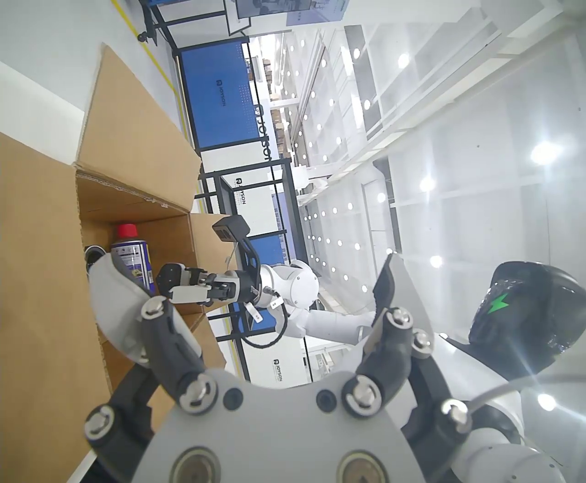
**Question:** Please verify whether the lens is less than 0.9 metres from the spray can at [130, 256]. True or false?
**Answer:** true

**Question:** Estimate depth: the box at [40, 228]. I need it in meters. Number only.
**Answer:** 0.14

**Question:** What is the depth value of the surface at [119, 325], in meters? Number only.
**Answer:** 0.08

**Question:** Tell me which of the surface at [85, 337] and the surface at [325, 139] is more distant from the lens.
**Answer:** surface at [325, 139]

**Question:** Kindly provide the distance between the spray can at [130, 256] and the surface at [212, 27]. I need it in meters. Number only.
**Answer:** 3.94

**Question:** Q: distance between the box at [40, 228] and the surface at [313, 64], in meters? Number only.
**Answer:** 6.34

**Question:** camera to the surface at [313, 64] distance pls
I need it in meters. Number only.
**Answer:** 4.85

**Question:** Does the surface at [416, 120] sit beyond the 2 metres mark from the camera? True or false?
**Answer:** true

